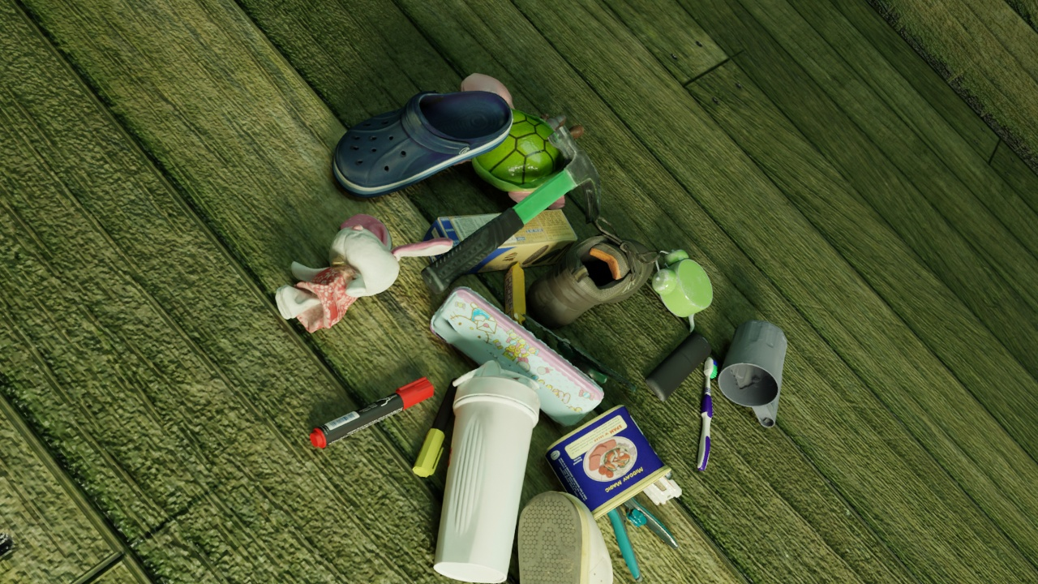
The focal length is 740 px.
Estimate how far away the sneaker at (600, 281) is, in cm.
99.9
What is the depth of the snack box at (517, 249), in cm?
97.8
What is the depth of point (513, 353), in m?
0.834
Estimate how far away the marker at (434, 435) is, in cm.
81.6
